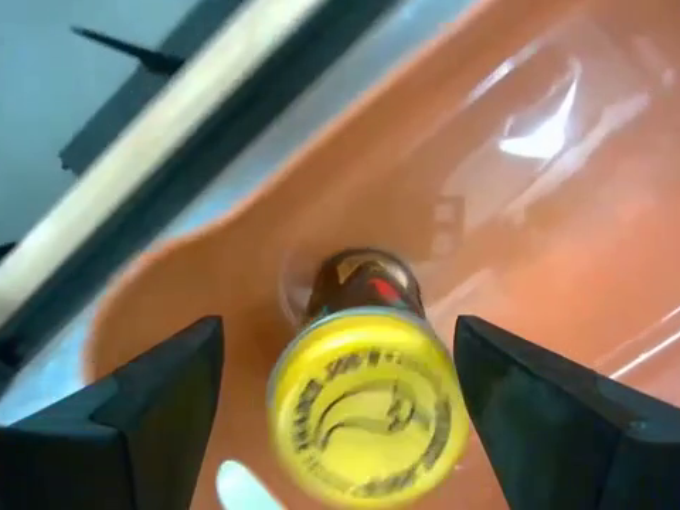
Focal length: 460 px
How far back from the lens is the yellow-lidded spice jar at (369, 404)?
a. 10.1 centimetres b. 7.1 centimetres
a
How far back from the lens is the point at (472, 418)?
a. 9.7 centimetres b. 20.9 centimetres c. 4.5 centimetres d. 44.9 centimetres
a
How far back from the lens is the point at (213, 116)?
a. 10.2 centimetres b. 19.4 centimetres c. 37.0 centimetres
b
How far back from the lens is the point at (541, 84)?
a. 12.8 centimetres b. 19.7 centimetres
b
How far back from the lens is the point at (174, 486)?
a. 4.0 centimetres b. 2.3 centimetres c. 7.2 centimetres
c
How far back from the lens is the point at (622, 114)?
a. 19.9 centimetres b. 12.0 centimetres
a
